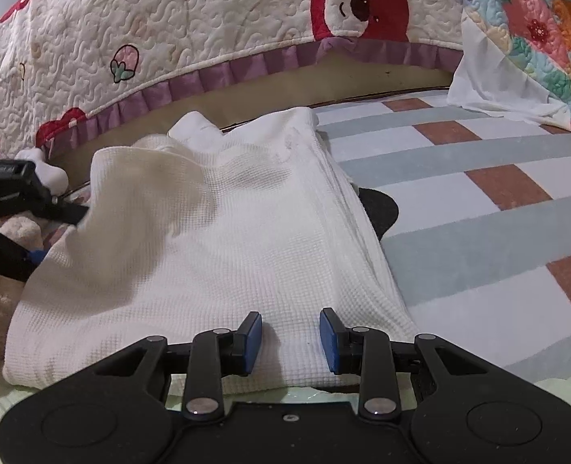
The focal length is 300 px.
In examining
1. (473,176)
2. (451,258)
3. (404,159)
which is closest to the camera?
(451,258)

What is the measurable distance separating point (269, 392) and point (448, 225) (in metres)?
0.173

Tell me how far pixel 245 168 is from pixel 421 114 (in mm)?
303

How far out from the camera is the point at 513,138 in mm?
289

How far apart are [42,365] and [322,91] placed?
1.796 feet

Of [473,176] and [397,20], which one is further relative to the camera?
[397,20]

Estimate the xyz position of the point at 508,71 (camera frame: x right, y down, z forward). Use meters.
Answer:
(0.373, -0.281, 0.351)

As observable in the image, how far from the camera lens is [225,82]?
0.477m

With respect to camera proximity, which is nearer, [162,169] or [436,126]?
[162,169]

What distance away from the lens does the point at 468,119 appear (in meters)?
0.351

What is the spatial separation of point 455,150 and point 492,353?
0.796 feet

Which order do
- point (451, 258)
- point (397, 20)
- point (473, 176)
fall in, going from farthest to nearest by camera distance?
point (397, 20), point (473, 176), point (451, 258)

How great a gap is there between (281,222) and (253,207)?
0.029 metres

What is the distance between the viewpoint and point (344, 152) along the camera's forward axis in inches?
13.28

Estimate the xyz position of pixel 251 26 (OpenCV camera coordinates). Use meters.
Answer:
(-0.058, -0.351, 0.424)

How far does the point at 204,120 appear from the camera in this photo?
452 mm

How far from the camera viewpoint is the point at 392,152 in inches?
12.35

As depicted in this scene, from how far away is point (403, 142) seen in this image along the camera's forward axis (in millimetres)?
328

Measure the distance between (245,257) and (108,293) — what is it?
0.098 metres

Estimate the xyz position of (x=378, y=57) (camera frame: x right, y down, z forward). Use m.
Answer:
(0.156, -0.300, 0.436)

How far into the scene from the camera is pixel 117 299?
173mm

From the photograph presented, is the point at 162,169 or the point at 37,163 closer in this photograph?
the point at 162,169

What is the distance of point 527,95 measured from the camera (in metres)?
0.346
